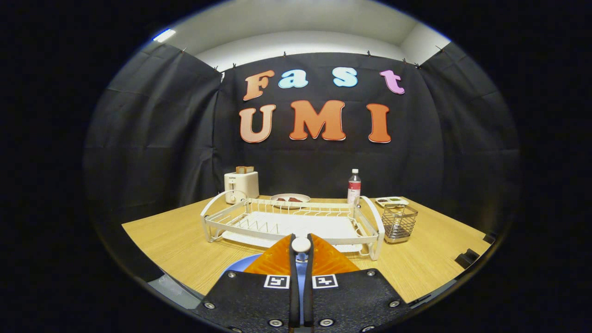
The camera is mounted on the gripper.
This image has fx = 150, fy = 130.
[request] Roughly how much farther back than the white spoon handle at column 301, row 243 is the white dish rack at column 296, row 222? Round it.
[reply] Approx. 35cm.
[request] Roughly how much farther back than the light wooden table at column 185, row 236 is point column 228, row 177? Round it.
[reply] Approx. 34cm.
[request] Roughly how much farther back than the blue plate at column 240, row 268 is point column 366, row 181? Round it.
[reply] Approx. 67cm.
[request] Roughly how much farther back than point column 253, row 268 is the toaster at column 241, row 186? Round it.
[reply] Approx. 56cm.
[request] depth from camera for point column 296, row 111
Round it.
[reply] Approx. 92cm.
[request] What's the camera depth reading for point column 314, row 153? Round it.
[reply] Approx. 92cm.
[request] distance from the toaster at column 241, row 186 to point column 414, row 100? Round it.
[reply] Approx. 130cm.
[request] From the camera, how far is point column 348, row 77? Round it.
[reply] Approx. 84cm.
